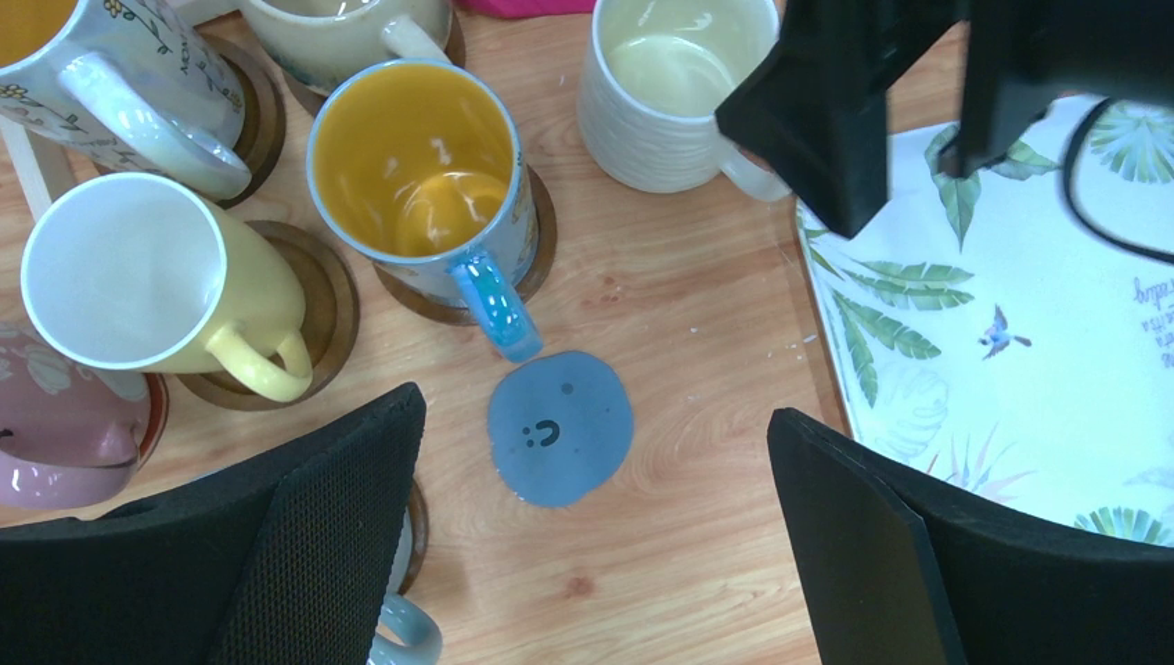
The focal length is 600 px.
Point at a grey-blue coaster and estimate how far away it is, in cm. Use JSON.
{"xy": [560, 408], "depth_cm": 34.7}
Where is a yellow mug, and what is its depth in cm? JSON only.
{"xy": [161, 291], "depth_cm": 30.1}
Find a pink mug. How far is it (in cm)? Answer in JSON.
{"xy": [83, 414], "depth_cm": 28.0}
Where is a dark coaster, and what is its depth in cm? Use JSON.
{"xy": [320, 269], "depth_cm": 34.3}
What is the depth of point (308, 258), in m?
0.344
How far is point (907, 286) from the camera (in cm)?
35.9
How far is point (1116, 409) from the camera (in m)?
0.353
